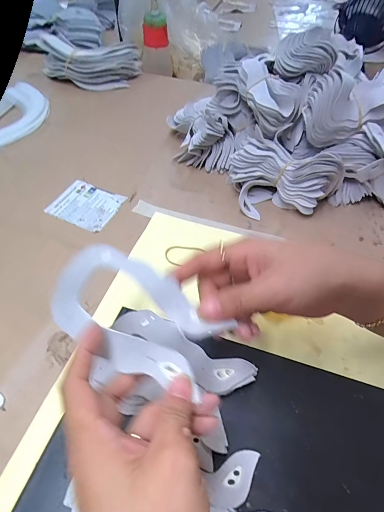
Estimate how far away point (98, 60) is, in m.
0.633
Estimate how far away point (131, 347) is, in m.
0.229
